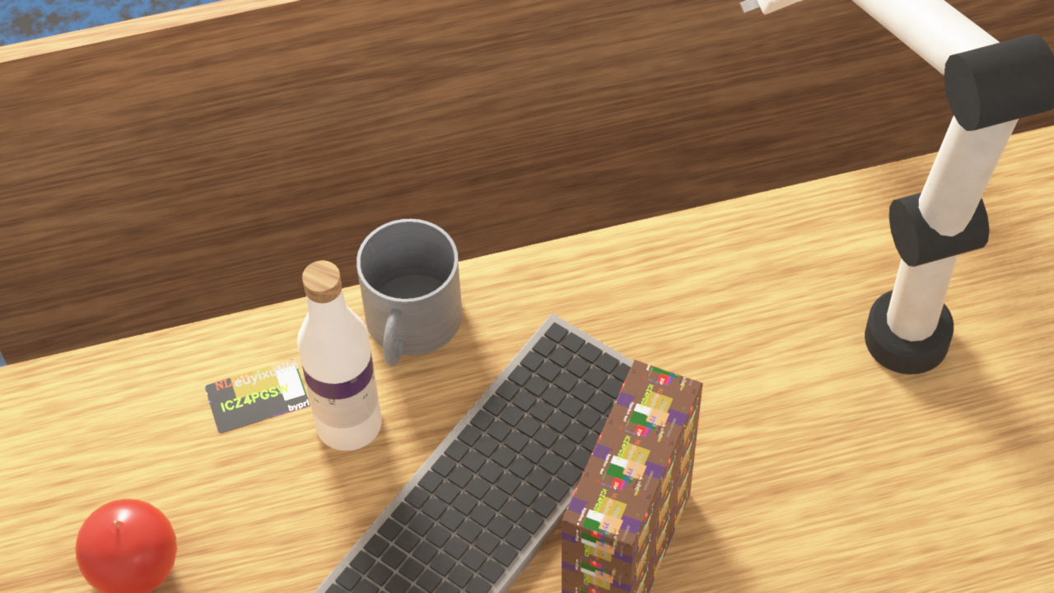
Q1. The box at (632, 486) vs the point at (244, 185), which is nearer the lens? Answer in a sentence.
A1. Between the box at (632, 486) and the point at (244, 185), the one that comes first in depth is the box at (632, 486).

Q2. camera to the keyboard at (494, 475) distance pls
Answer in a sentence.
A2. The scene depth at the keyboard at (494, 475) is 1.65 m.

Q3. Guess how far the point at (446, 488) is from the lens. Answer in a sentence.
A3. The photo places the point at (446, 488) at a depth of 1.65 m.

